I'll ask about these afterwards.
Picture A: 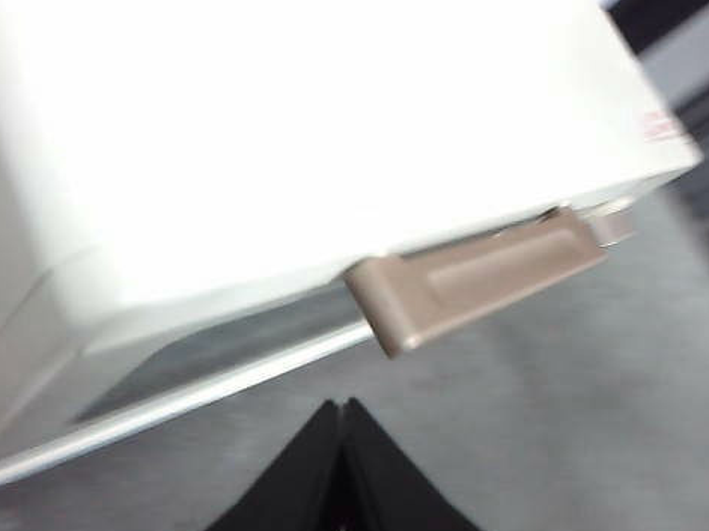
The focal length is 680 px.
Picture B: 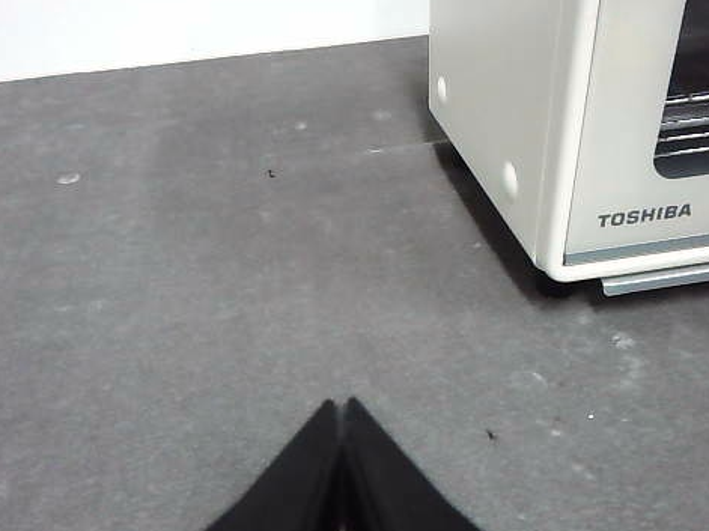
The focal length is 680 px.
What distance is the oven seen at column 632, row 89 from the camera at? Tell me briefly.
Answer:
It's about 26 centimeters away.
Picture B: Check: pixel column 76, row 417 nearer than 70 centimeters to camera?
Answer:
Yep
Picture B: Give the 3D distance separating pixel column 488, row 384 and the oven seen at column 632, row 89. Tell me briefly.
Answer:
Approximately 13 centimeters.
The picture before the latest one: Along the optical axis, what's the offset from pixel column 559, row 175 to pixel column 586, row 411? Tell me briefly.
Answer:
Around 32 centimeters deeper.
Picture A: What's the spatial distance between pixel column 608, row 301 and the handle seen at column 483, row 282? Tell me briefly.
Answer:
About 52 centimeters apart.
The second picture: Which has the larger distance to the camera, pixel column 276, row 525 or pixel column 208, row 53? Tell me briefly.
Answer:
Pixel column 208, row 53 is the farther one.
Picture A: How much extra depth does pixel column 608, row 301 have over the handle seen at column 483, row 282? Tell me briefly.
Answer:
Depth difference is 47 centimeters.
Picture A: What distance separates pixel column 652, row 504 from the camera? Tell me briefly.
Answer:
It's roughly 56 centimeters from the lens.
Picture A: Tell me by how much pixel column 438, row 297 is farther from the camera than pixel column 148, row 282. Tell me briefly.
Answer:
Pixel column 438, row 297 sits 7 centimeters further back.
